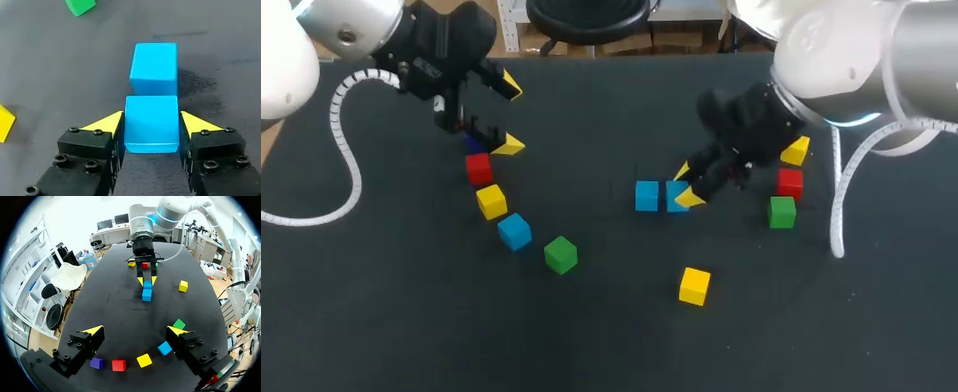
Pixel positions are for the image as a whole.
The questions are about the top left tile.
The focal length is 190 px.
Operator: What's the range from the camera to the blue cube @ (152, 122)? Use millimetres. Leave out the unit.
Robot: 105
Operator: distance pixel (177, 135) and the blue cube @ (152, 122)
Use millimetres. Leave out the unit.
Robot: 16
Operator: What is the depth value of pixel (177, 135)? Use millimetres. Leave out the unit.
Robot: 99
Operator: How far into the scene is pixel (182, 30), counting from the camera? Use millimetres. Leave out the unit.
Robot: 167
